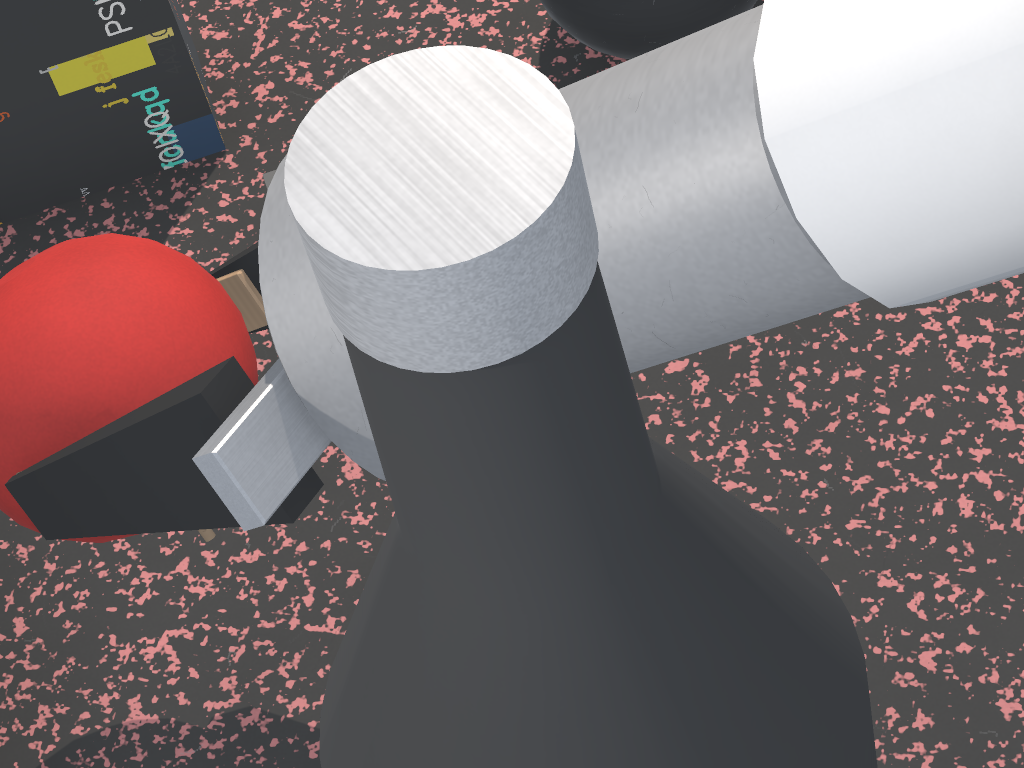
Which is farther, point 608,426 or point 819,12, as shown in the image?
point 819,12

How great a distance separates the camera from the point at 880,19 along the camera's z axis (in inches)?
14.70

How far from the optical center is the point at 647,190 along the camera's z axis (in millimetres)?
404

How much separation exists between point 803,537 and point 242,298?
0.461 ft

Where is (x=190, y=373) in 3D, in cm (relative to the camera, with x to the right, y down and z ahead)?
(-6.3, -0.2, 49.7)

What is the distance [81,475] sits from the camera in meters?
0.475

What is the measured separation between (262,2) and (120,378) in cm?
24.5

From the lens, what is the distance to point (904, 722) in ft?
1.796

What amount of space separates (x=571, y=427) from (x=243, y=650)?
0.322 m

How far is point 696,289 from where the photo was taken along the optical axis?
40.8 cm

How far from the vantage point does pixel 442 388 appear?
0.266 meters

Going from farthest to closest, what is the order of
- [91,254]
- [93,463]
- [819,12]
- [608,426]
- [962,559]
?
[962,559] → [91,254] → [93,463] → [819,12] → [608,426]

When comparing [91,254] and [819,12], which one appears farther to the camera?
[91,254]

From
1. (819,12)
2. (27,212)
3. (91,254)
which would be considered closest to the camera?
(819,12)

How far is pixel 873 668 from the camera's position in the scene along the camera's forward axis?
1.825 ft

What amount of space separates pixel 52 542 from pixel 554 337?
369 millimetres

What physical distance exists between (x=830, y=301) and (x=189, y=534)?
243 millimetres

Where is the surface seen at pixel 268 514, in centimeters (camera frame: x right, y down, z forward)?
(-4.2, 2.2, 43.6)

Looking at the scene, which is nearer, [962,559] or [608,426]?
[608,426]

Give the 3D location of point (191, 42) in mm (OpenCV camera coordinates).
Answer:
(-87, -92, 689)

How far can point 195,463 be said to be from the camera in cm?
43.4

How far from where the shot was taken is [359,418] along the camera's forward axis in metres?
0.442

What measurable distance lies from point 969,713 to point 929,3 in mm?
221
